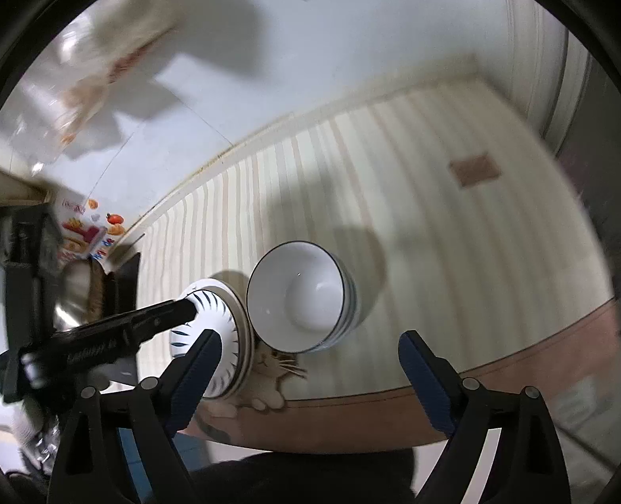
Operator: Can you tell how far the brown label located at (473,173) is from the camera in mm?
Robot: 279 millimeters
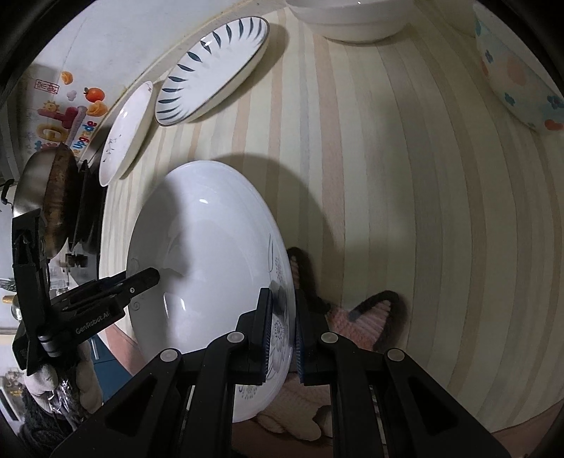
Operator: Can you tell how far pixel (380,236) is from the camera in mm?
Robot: 117 millimeters
